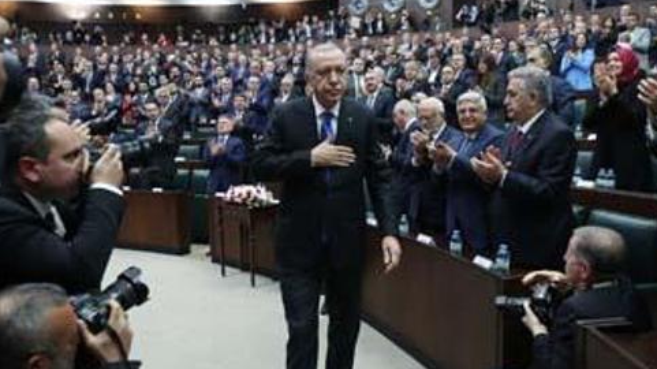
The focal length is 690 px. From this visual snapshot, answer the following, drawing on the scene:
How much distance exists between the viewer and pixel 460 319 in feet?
10.6

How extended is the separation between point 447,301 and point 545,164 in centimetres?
86

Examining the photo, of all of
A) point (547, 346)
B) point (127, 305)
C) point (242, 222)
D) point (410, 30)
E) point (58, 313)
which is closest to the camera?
point (58, 313)

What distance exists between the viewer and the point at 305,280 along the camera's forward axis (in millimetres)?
2722

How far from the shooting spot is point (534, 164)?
2981mm

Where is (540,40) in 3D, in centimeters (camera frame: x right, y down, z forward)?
(276, -188, 897)

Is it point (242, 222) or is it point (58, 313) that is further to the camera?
point (242, 222)

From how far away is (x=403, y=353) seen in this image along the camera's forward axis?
157 inches

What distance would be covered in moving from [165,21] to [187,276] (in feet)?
50.6

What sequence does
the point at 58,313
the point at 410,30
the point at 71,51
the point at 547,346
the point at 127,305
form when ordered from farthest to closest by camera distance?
the point at 71,51
the point at 410,30
the point at 547,346
the point at 127,305
the point at 58,313

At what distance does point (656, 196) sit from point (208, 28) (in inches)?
706

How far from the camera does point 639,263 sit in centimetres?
285

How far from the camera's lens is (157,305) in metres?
5.14

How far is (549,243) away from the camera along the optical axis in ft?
9.87

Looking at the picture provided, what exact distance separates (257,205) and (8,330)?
4.54m

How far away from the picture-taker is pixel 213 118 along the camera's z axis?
11461mm

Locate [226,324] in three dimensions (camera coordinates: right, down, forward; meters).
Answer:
(-0.69, 0.94, 4.62)

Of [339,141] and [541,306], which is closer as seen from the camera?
[541,306]

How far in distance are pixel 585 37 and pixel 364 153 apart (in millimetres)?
6625

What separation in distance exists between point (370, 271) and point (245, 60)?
34.0 ft

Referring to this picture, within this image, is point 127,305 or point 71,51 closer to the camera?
point 127,305

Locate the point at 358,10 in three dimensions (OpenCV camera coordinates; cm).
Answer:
(68, -396, 1564)

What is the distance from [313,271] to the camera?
2.75m
